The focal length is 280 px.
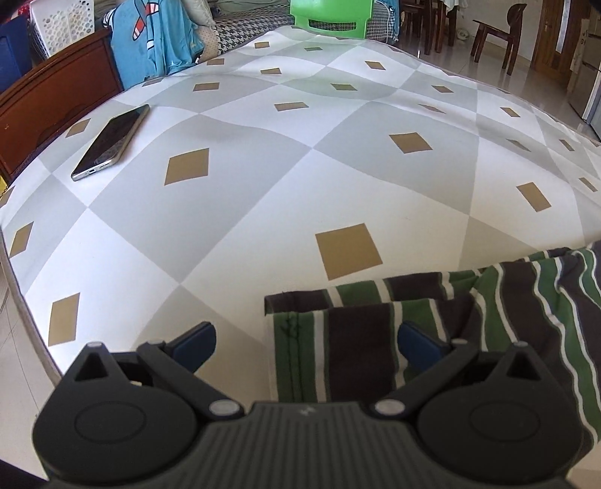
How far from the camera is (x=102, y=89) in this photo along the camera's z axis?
559mm

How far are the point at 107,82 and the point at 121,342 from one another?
0.864 m

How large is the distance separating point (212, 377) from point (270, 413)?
0.378ft

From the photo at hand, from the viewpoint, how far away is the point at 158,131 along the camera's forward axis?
0.958 feet

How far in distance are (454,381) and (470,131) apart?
1.307 ft

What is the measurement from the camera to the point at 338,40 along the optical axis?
64.6 centimetres

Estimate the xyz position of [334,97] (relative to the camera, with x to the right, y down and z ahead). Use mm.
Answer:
(45, -271, 410)

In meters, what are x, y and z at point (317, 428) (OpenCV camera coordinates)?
(0.002, 0.038, 0.055)

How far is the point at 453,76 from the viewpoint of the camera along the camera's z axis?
1.903ft

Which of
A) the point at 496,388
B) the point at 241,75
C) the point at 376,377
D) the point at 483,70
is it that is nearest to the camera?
the point at 496,388

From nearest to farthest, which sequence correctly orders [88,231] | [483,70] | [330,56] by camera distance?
1. [88,231]
2. [330,56]
3. [483,70]

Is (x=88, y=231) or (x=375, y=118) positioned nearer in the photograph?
(x=88, y=231)

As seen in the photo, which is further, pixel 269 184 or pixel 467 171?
pixel 467 171

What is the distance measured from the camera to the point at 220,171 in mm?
249

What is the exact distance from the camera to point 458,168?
10.93 inches

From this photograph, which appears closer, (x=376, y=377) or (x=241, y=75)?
(x=376, y=377)

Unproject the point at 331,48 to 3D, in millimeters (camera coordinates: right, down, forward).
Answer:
(64, -562, 590)

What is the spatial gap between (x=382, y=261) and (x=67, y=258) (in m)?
0.292

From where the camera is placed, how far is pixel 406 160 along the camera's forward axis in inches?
11.16

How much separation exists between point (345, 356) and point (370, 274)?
7.6 cm

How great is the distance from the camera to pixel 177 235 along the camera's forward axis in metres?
0.209

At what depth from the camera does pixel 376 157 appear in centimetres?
28.3

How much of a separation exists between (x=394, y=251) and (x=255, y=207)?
0.394 feet
